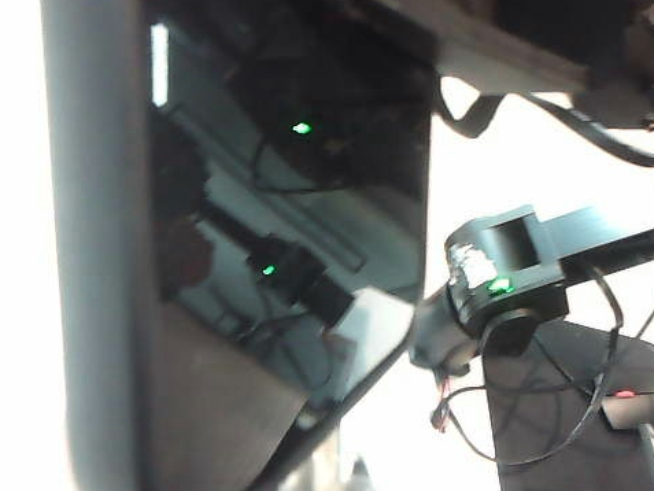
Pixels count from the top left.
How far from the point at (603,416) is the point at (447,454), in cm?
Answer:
roughly 22.1 cm
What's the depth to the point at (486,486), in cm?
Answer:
roughly 51.8 cm
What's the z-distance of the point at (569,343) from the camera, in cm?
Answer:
roughly 66.9 cm
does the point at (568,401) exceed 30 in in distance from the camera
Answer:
no
